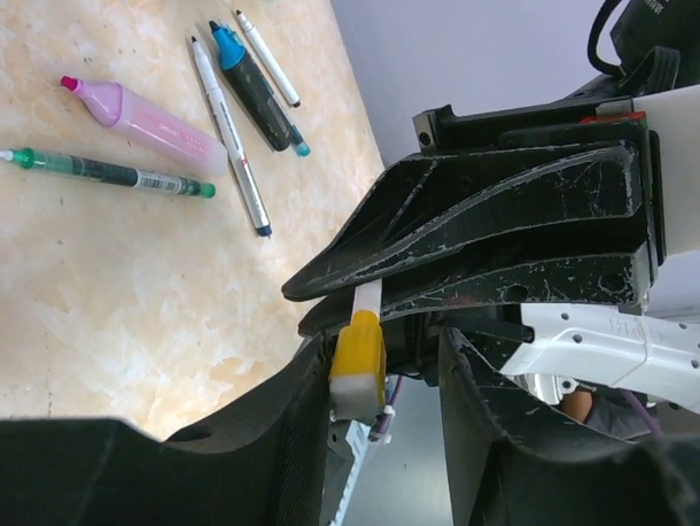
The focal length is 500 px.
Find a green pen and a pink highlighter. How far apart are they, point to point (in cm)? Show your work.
Green pen: at (47, 161), depth ≈ 20.4 cm
Pink highlighter: at (125, 114), depth ≈ 23.9 cm
Gap in the image plane ≈ 3.4 cm
Depth gap = 23.9 - 20.4 = 3.5 cm
Straight-line distance = sqrt(gap in the image plane^2 + depth gap^2) = sqrt(3.4^2 + 3.5^2) = 4.9 cm
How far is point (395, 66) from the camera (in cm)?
61.1
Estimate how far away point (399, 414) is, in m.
0.538
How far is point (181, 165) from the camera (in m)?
0.287
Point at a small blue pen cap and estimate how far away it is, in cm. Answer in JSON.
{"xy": [230, 46], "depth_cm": 32.6}
